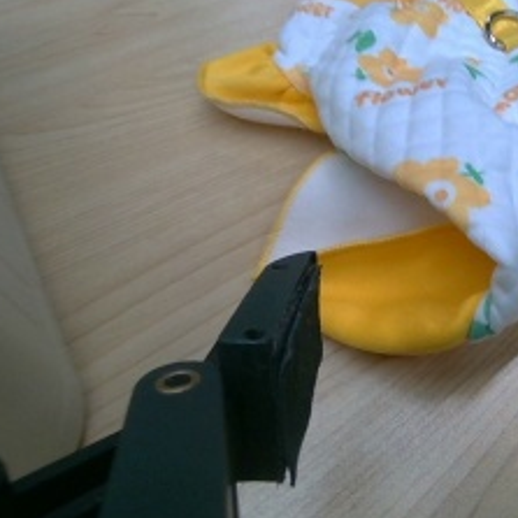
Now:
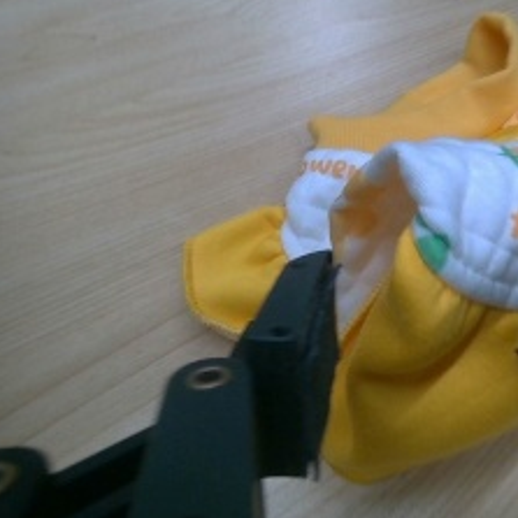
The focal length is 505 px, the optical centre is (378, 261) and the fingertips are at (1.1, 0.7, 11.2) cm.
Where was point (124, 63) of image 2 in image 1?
[180, 33]
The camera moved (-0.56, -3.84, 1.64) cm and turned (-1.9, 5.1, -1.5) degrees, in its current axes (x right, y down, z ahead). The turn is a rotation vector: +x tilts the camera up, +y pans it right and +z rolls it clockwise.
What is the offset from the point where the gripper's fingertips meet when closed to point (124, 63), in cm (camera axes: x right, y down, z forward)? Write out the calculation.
Match in image 1: (180, 33)
Lens distortion: small
Corrected for the turn = (180, 33) rotated by (1.9, -5.1, 1.5) degrees = (129, -3)
Disparity in y = -3 - 63 = -66 px
Pixels from centre = -3 - 261 = -264 px
Depth = (focal length * move down - pixels from centre * move ahead) / disparity = (505 * (-3.84) - (-264) * 1.64) / (-66) = (-1939.2 - (-432.96)) / (-66) = -1506.24 / (-66) = 22.8 cm
Right of the camera ~ -11.6 cm
Down from the camera ~ -9.1 cm
From the fingertips = (right, down, depth) - fingertips = (-11.6, -9.1, 22.8) - (1.1, 0.7, 11.2) = (-12.7, -9.8, 11.6) cm
Between the fingers? no
